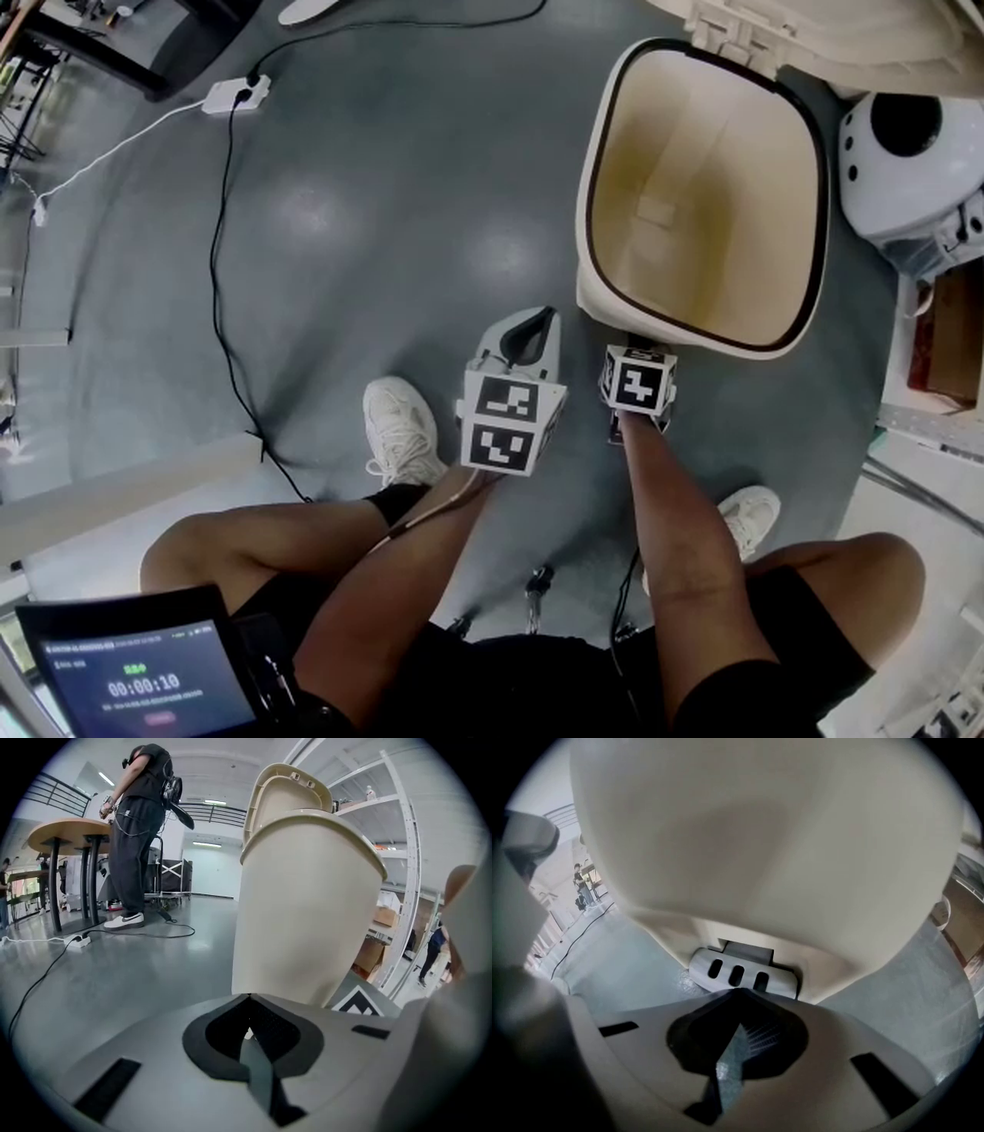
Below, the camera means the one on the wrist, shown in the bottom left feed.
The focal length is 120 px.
Which one's nearer, the spot at (149,933) or the spot at (229,831)?
=> Between the spot at (149,933) and the spot at (229,831), the one that comes first in depth is the spot at (149,933).
Does the spot at (184,947) lie beyond 30 cm of the camera? Write 1 for yes and 0 for no.
=> 1
What's the depth to the spot at (349,978)? Use cm.
=> From the viewpoint of this photo, the spot at (349,978) is 46.1 cm away.
Depth of the spot at (184,931) from the viewer? Use cm.
=> The spot at (184,931) appears at a camera distance of 71.8 cm.
How far away from the viewer does the spot at (219,863) sit? Use cm.
=> The camera is separated from the spot at (219,863) by 430.1 cm.
